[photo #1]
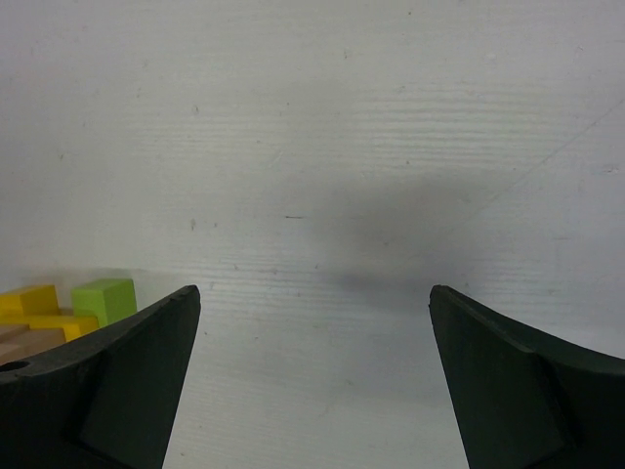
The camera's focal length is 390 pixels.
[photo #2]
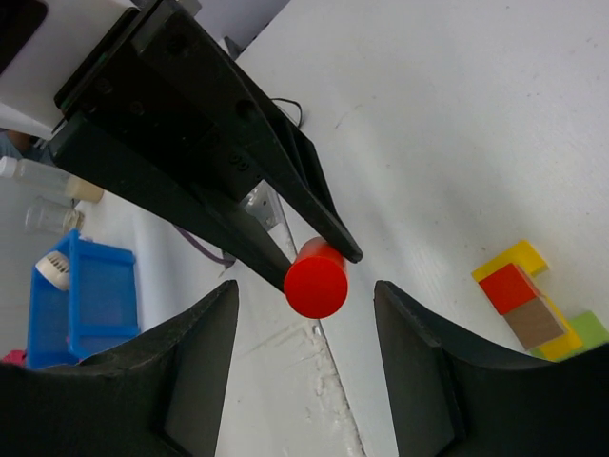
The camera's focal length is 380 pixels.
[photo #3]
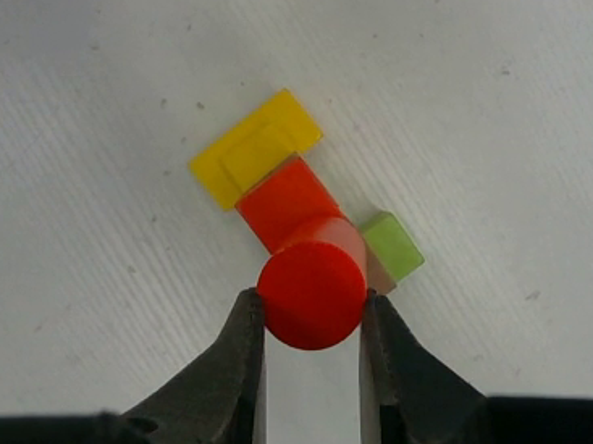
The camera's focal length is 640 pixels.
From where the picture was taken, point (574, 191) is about 276 millimeters away.
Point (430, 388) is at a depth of 86 millimeters.
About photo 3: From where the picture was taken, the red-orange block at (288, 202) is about 192 millimeters away.
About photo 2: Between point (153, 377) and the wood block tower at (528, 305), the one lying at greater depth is the wood block tower at (528, 305).
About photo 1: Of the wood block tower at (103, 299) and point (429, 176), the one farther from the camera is the wood block tower at (103, 299).
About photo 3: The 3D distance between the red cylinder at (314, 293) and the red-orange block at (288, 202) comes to 57 millimeters.
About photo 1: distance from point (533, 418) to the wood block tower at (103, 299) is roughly 222 millimeters
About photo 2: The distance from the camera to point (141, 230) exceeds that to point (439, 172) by 339 millimeters.
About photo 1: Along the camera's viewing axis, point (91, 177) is 236 millimeters out.
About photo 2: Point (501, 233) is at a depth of 318 millimeters.
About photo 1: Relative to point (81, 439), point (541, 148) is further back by 98 millimeters.
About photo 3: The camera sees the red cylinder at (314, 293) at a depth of 139 millimeters.
